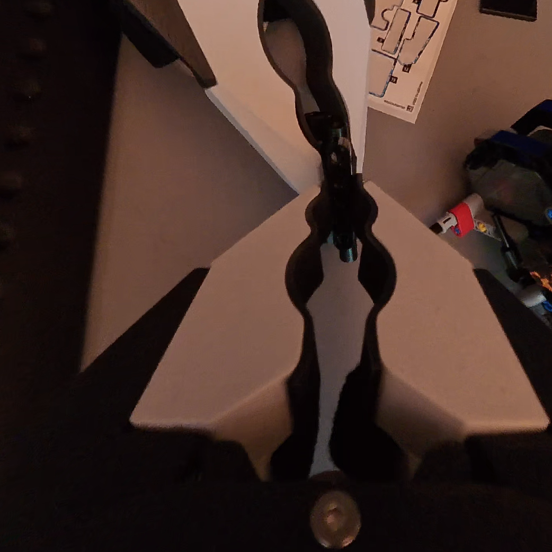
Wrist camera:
> Estimate the distance that separates the point at 271,267 and the sticker sheet near 415,25.
0.195 m
> The sticker sheet near 415,25 is how far from the camera?
0.211 m
> Which of these two is further from the camera: the point at 271,267, the point at 526,443?
the point at 271,267
> How far into the scene is the point at 285,545, counting from the camera?
0.052 m
> what is distance of the point at 202,160 to the camera
0.205 m
> Estimate the distance between the camera and the point at 254,436.
0.073 m
